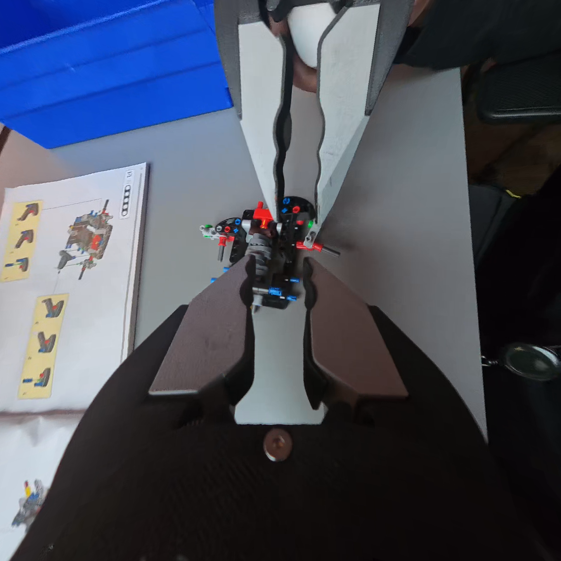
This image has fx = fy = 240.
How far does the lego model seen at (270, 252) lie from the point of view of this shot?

Around 7.4 in.

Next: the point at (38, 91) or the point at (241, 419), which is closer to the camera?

Going with the point at (241, 419).

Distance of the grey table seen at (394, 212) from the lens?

Roughly 8.3 in.

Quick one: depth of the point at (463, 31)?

Looks like 8.0 in.

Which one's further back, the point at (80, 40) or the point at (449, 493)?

The point at (80, 40), by depth.

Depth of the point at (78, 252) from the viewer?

The camera is 10.2 in from the point at (78, 252).

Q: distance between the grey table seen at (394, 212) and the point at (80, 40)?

About 12.0 in apart.

